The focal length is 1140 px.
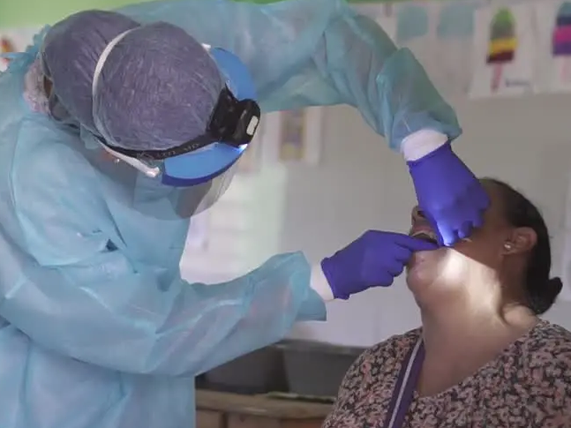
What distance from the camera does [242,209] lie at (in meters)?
3.66

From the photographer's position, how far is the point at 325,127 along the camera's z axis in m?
3.46

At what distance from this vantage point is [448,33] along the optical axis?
322cm

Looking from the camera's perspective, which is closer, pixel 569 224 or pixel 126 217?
pixel 126 217

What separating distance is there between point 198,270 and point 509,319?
2.09m

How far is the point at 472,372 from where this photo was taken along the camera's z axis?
1.68m

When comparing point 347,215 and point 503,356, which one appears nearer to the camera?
point 503,356

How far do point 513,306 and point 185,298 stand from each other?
52cm

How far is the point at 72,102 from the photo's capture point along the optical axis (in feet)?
5.39

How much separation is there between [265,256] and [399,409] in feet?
6.22

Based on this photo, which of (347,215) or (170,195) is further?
(347,215)

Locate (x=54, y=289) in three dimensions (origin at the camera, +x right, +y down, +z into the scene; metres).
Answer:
(-0.32, 0.10, 1.61)

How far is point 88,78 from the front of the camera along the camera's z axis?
5.34ft

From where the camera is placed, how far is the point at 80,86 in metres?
1.63

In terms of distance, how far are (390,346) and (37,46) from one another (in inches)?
28.9

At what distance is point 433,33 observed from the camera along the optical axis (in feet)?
10.7

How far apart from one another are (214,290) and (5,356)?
316 millimetres

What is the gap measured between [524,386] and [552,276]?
0.41 meters

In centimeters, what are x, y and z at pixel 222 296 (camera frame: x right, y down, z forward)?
(-9, 12, 167)

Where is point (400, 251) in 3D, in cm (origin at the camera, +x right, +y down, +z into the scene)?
(18, 6, 174)

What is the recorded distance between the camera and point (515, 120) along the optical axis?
3.08 meters
